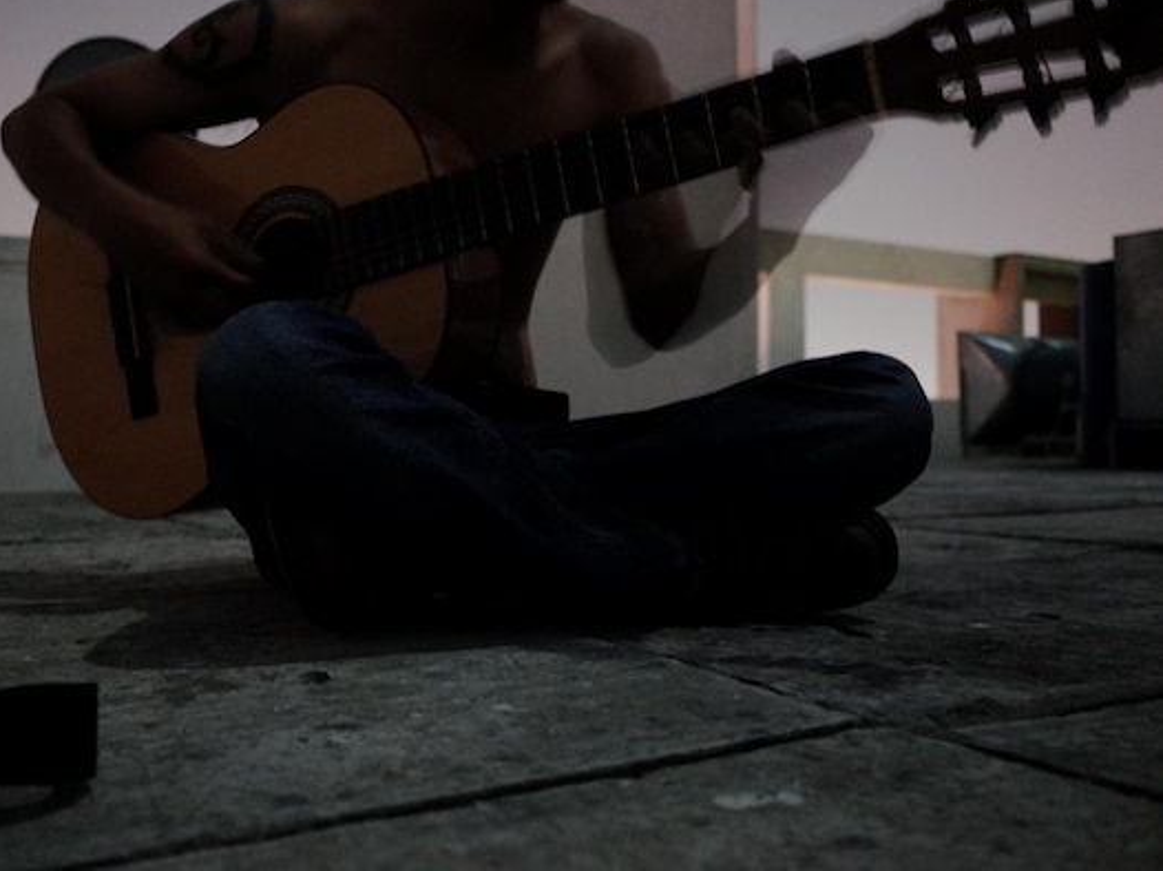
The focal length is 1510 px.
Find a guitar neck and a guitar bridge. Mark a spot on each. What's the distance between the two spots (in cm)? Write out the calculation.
Guitar neck: pixel (593, 169), depth ~ 116.9 cm
Guitar bridge: pixel (133, 348), depth ~ 136.9 cm
Difference in the image plane ~ 42.0 cm
Depth difference = 136.9 - 116.9 = 20.0 cm
Distance = sqrt(difference in the image plane**2 + depth difference**2) = sqrt(42.0**2 + 20.0**2) = 46.5 cm
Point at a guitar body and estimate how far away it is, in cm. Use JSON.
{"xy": [242, 202], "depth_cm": 130.9}
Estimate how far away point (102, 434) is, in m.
1.37
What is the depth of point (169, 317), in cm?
134.5
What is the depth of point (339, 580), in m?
1.05
